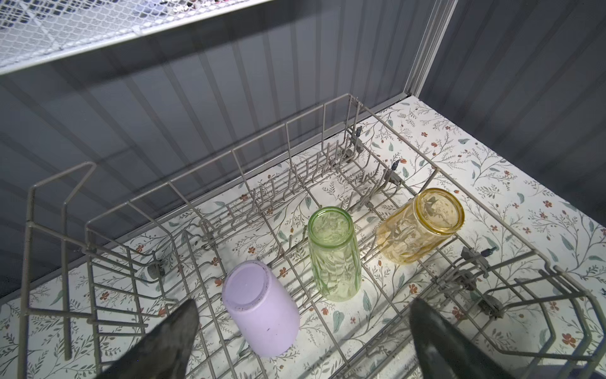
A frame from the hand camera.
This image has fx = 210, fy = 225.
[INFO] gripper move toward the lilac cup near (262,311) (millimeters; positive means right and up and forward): -46, -133, 91
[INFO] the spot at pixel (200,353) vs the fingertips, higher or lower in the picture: lower
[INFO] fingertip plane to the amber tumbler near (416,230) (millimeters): 166
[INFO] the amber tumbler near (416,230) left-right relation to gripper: right
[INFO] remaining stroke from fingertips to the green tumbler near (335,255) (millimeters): 138
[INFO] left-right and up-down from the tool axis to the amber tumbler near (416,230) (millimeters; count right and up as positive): 151, -85
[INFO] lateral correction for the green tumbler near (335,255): right
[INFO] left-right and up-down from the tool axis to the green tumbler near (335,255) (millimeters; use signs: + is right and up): 40, -100
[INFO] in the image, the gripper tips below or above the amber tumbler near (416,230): below
